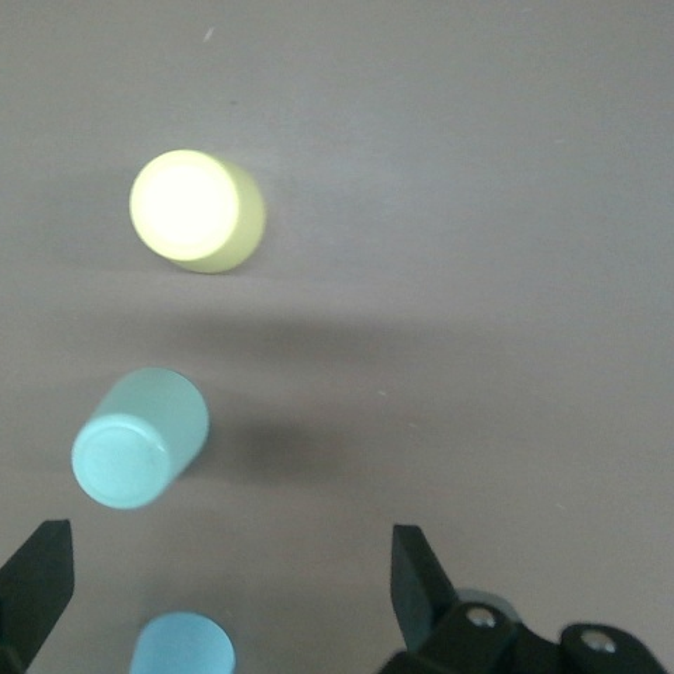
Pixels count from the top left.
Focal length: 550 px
To line the mint cup @ (135, 444) up with the gripper, the robot's other arm would have to move it in this image to the right.
Toward the yellow cup @ (193, 211), the blue cup @ (183, 646) must move in the image in this vertical direction: up.
The vertical direction in the picture that takes the blue cup @ (183, 646) to the mint cup @ (135, 444) is up.
Answer: to be horizontally centred in the photo, the yellow cup @ (193, 211) moves right.
